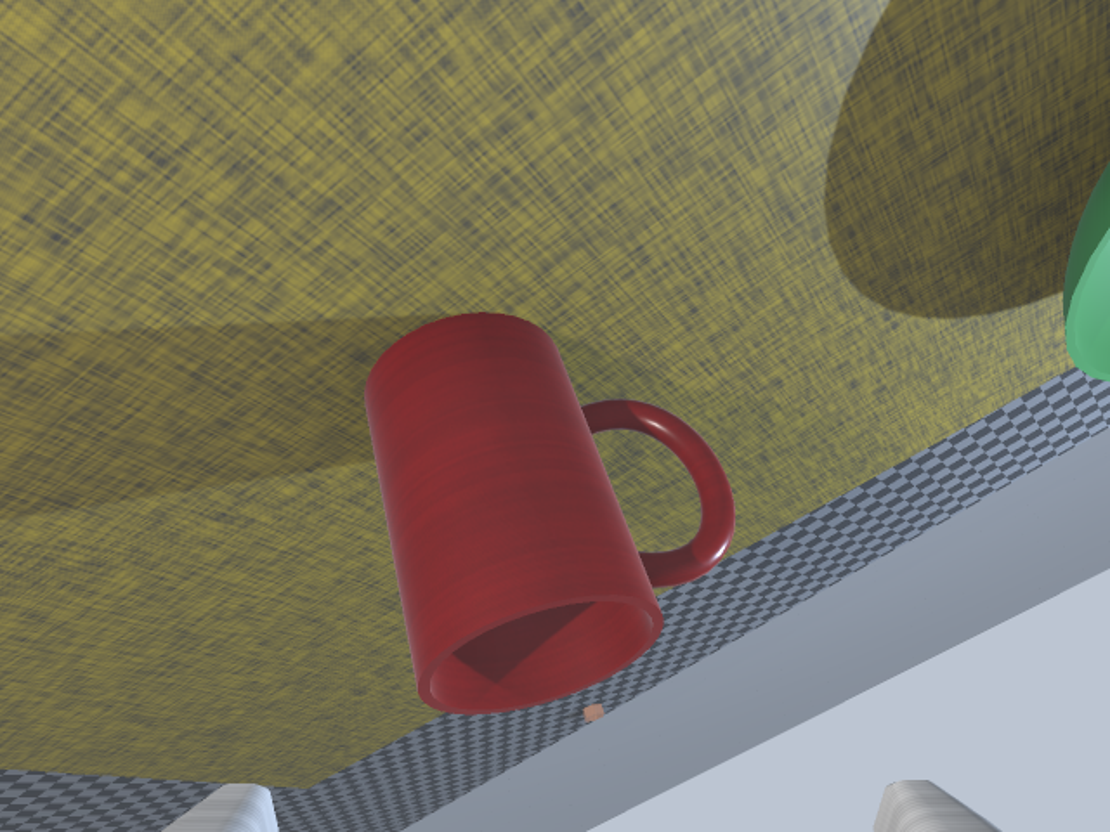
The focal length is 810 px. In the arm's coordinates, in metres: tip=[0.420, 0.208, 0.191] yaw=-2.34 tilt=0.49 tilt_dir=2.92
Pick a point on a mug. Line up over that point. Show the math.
Mug: at (519, 517)
Going straight down, the gripper lands at: (404, 189)
Gap right in the image ≈ 0.010 m
Gap up in the image ≈ -0.046 m
Image right, in the arm's axes = (cos(yaw), sin(yaw)) = (cos(-2.34), sin(-2.34)) = (-0.696, -0.718)
Image up, in the arm's axes = (-sin(yaw), cos(yaw)) = (0.718, -0.696)
Move = gap right × image right + gap up × image up = 0.010 × (-0.696, -0.718) + (-0.046) × (0.718, -0.696) = (-0.040, 0.025) m
Target = tip + move = (0.420, 0.208) + (-0.040, 0.025) = (0.380, 0.233) m
Length of the move = √((-0.040)² + 0.025²) = 0.047 m
Already lined up (within 0.02 m)? 0.047 ≥ 0.02, so no
